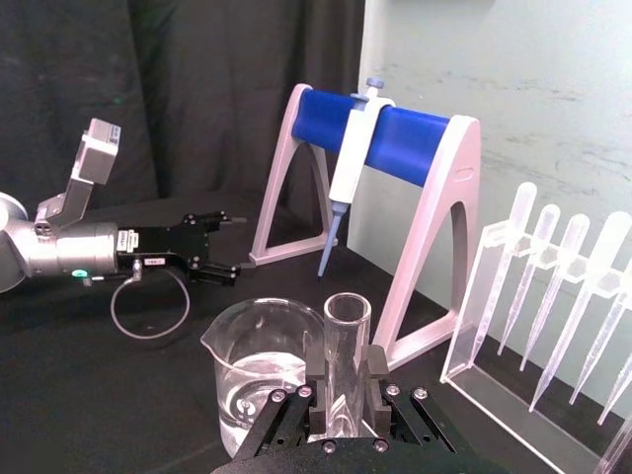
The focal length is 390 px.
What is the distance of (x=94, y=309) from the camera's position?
0.502 meters

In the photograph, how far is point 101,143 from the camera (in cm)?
32.0

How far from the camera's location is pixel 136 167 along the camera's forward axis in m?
0.796

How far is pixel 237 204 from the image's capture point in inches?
33.38

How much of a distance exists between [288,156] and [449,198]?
282 millimetres

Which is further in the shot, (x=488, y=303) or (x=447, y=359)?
(x=447, y=359)

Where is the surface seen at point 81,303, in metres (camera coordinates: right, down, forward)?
(-0.310, 0.087, 0.511)

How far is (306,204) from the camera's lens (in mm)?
1063

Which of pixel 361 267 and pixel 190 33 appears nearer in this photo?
pixel 361 267

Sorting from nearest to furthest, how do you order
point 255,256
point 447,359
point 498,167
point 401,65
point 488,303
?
point 488,303
point 447,359
point 255,256
point 498,167
point 401,65

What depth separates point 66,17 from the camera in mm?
634

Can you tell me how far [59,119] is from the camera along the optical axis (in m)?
0.689

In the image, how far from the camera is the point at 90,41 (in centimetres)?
66.4

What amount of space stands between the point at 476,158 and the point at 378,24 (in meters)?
0.668

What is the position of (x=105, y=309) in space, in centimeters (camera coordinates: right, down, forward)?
(-27.4, 9.4, 50.4)

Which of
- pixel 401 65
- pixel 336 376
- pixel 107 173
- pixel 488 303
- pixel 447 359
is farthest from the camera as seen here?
pixel 401 65

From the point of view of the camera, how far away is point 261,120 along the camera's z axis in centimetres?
89.5

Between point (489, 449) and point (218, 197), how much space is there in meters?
0.702

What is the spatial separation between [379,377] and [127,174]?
2.589 ft

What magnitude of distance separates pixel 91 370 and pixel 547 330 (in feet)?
2.554

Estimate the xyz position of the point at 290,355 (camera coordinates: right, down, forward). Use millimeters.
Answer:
(-23, 113, 372)

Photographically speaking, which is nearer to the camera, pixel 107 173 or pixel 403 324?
pixel 107 173

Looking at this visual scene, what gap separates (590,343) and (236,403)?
707 millimetres
